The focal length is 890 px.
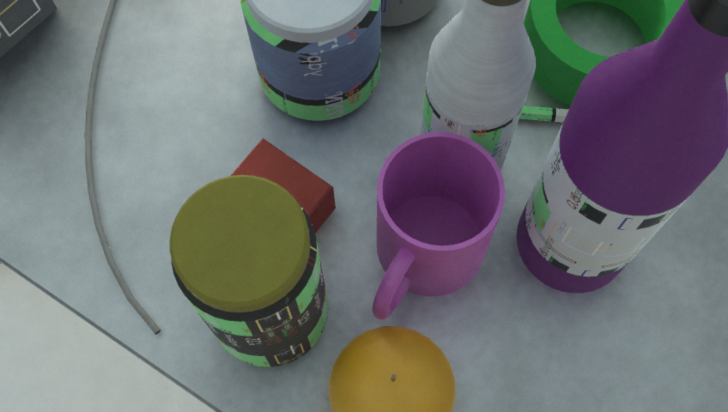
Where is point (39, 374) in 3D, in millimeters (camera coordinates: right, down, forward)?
(-547, 284, 1498)

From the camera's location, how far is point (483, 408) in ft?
1.863

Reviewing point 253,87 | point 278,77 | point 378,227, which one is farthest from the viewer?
point 253,87

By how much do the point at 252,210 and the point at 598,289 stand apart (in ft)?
0.856

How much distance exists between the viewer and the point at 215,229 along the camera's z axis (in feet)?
1.480

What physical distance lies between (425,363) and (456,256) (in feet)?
0.211

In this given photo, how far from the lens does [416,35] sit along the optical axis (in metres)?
0.665

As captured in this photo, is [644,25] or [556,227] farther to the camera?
[644,25]

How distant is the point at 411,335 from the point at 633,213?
0.151 metres

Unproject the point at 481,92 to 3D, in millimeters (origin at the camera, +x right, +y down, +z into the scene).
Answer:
(63, -62, 481)

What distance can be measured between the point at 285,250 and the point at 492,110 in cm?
14.2

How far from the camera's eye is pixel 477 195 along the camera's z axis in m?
0.573

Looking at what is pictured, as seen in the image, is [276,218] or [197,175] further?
[197,175]

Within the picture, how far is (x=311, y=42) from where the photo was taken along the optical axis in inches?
21.34

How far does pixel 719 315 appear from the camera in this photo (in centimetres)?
58.8

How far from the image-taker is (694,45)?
0.350 meters

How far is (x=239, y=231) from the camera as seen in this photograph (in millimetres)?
451
